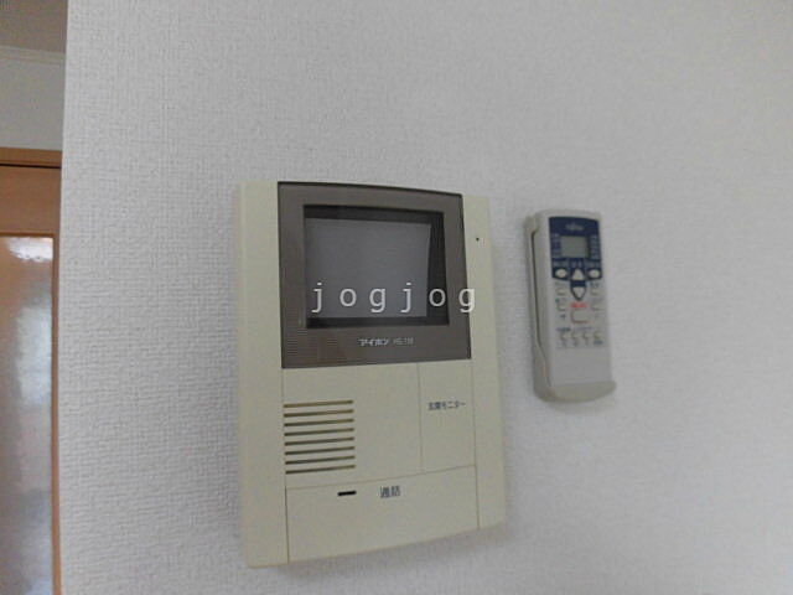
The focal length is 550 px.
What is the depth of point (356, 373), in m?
0.337
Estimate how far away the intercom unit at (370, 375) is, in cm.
35.8
